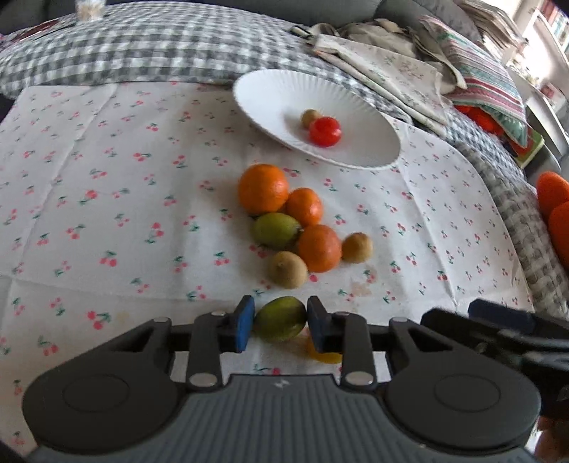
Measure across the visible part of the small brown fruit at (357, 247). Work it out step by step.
Real span ≈ 2.6 cm
Endpoints: (357, 232), (357, 263)
Span in pixels = 263 - 232 = 31 px
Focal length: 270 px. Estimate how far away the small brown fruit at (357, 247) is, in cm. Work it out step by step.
Distance from the camera = focal length × real span / span in pixels = 270 × 2.6 / 31 = 22.6 cm
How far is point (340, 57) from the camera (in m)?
0.375
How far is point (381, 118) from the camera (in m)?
0.330
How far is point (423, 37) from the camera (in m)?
0.529
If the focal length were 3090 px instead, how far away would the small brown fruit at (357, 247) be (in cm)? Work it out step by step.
Distance from the camera = focal length × real span / span in pixels = 3090 × 2.6 / 31 = 259.2 cm
